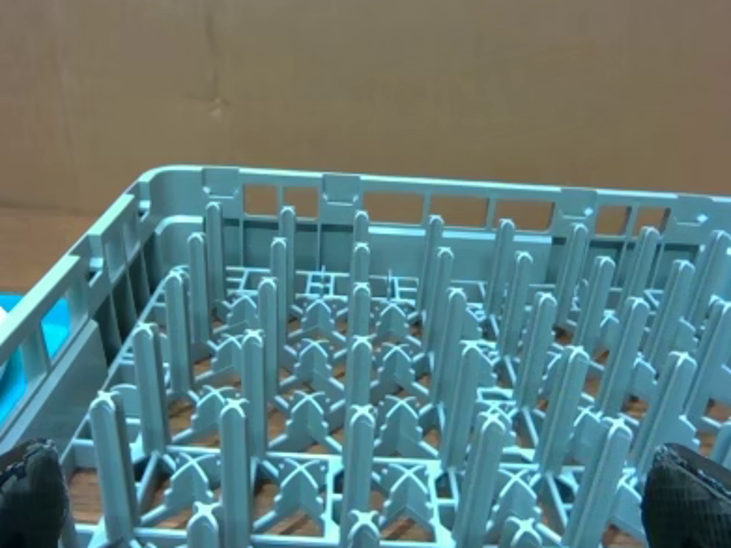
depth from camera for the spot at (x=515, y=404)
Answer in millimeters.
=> 349 millimeters
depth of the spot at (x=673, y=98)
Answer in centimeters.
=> 54.4 centimeters
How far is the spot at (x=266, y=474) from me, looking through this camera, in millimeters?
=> 310 millimeters
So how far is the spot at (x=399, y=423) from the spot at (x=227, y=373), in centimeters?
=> 11.9 centimeters
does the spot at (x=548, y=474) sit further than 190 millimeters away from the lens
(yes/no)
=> yes
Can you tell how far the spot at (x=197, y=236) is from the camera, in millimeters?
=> 398 millimeters
